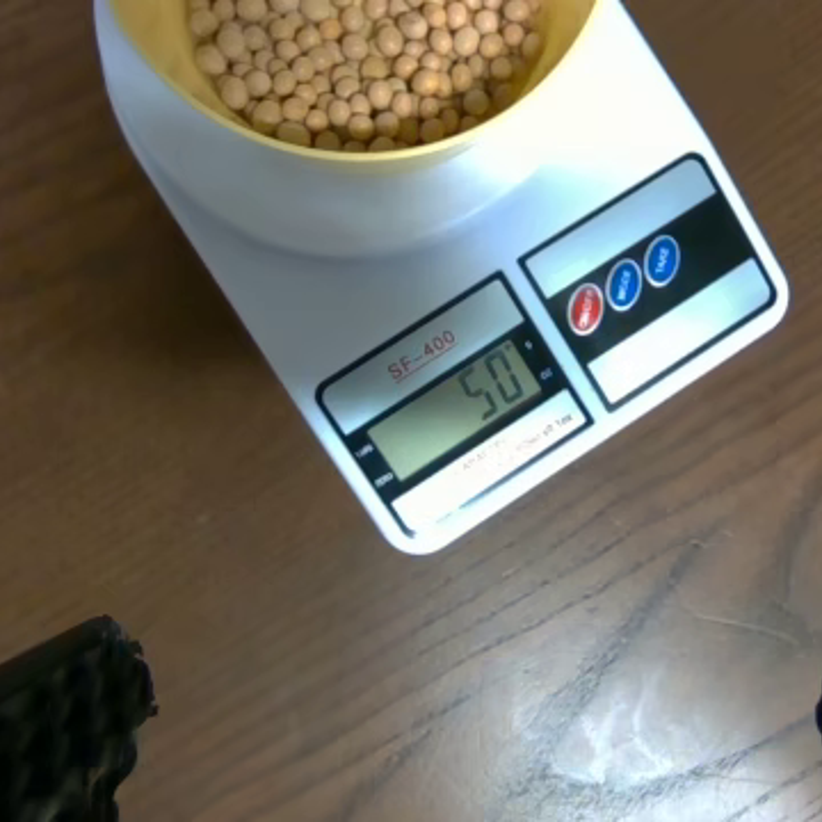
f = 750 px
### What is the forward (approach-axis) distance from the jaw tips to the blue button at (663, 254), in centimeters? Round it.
That'd be 16cm.

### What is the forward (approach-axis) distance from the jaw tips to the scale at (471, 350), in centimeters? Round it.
That'd be 14cm.

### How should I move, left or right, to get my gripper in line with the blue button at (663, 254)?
Right, judging by the image.

